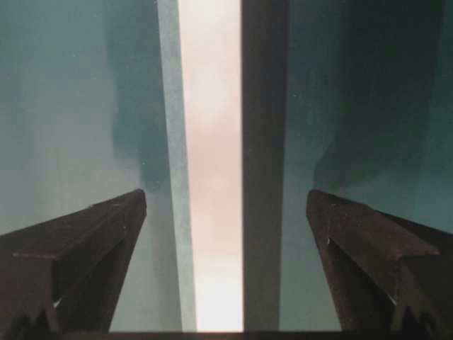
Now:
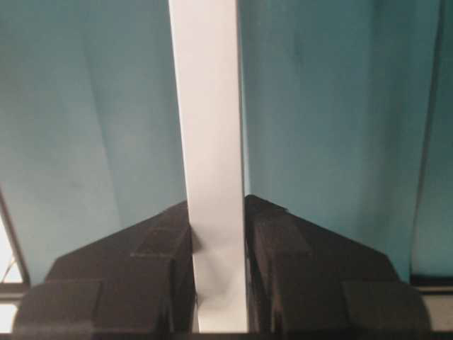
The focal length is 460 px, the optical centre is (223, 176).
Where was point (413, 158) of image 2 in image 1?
out of view
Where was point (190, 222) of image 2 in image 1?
moved
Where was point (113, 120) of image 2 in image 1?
out of view
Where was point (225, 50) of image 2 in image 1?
moved
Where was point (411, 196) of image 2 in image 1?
out of view
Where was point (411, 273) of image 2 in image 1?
out of view
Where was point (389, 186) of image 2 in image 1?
out of view
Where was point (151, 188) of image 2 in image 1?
out of view
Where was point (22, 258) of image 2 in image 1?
out of view
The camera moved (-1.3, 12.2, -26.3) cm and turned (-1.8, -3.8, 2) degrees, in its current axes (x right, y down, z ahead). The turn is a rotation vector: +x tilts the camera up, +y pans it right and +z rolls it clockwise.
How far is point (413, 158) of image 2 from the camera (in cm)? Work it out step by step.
Match in image 1: out of view, so can't triangulate
Depth: about 47.5 cm
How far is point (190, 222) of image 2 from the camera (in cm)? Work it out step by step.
Match in image 1: it moved, so can't triangulate
Depth: about 12.0 cm
